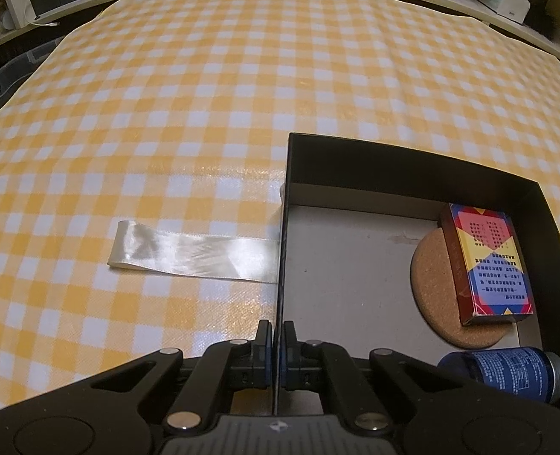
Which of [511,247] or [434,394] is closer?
[434,394]

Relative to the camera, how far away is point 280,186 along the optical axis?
240mm

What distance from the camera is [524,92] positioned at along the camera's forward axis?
13.37 inches

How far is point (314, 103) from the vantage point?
28.9cm

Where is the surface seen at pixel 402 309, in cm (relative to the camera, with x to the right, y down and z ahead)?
(8.1, 5.3, 19.4)

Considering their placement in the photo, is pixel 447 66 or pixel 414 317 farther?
pixel 447 66

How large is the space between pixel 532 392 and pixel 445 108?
29.6 cm

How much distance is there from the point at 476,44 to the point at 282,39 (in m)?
0.332

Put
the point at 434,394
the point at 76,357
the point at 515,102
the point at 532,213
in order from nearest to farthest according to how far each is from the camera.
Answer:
1. the point at 434,394
2. the point at 76,357
3. the point at 532,213
4. the point at 515,102

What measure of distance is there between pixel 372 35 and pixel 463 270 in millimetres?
329

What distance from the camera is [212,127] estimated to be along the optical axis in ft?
0.878

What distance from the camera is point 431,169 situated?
0.191 meters

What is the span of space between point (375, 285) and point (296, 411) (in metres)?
0.096

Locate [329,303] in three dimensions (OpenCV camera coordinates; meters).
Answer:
(0.031, 0.048, 0.194)

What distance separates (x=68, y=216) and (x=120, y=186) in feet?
0.166

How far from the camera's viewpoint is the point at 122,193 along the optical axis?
230mm

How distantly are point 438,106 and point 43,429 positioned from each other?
38.8cm

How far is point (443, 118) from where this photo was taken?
0.970 feet

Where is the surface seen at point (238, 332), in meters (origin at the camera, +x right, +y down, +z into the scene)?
(-0.025, 0.063, 0.183)

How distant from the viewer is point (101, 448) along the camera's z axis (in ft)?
0.139

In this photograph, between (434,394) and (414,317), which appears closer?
(434,394)

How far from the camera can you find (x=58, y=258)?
0.199m

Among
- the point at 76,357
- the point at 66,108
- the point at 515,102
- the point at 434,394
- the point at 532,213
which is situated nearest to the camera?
the point at 434,394
